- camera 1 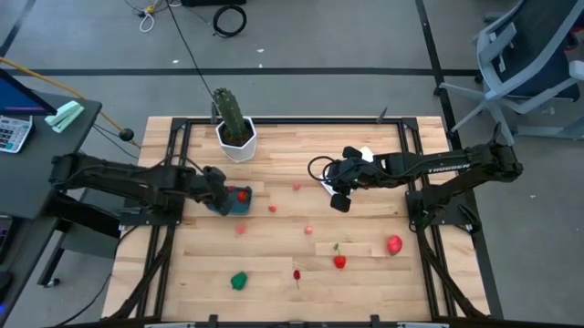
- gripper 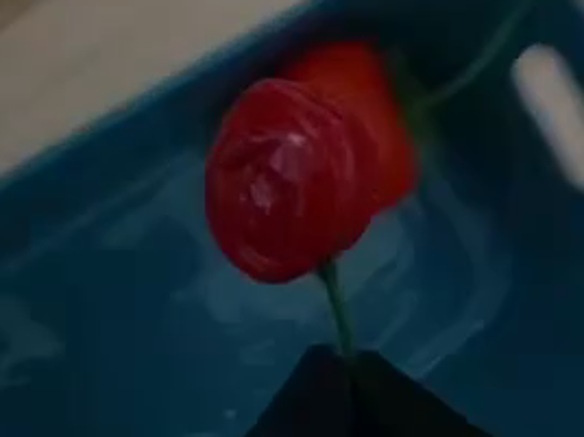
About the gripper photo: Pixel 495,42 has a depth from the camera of 14.9 cm.
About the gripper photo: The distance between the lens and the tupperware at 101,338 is 16.0 cm.
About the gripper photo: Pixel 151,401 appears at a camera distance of 16.2 cm.
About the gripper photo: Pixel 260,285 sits 17.2 cm from the camera.
